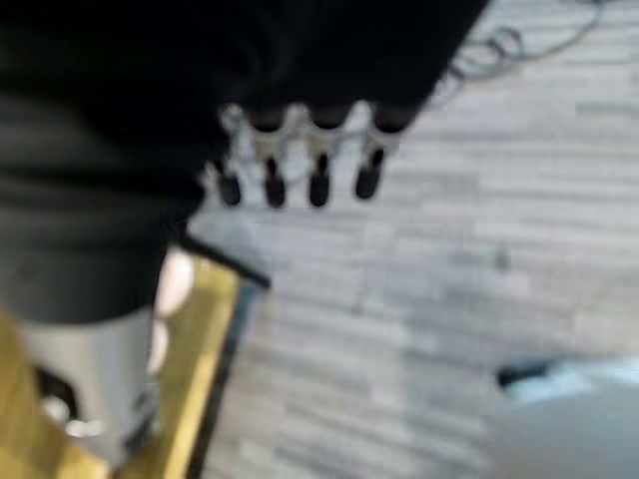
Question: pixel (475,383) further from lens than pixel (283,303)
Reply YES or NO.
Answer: NO

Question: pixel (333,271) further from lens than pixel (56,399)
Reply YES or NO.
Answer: YES

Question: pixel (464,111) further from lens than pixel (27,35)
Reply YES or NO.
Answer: YES

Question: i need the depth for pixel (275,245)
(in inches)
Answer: 31.5

